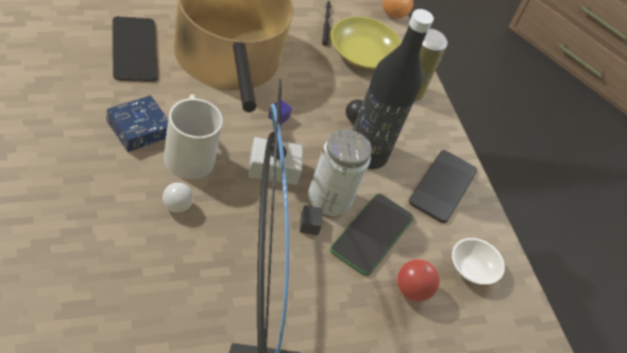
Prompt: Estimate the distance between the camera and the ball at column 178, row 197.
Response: approx. 1.24 m

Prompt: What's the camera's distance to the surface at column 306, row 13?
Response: approx. 1.64 m

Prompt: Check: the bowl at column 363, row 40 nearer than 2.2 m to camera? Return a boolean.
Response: true

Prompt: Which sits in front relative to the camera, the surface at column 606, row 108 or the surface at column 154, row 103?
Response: the surface at column 154, row 103

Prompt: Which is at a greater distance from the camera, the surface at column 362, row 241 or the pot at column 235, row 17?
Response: the pot at column 235, row 17

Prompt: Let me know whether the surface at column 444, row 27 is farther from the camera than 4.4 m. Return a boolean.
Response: false

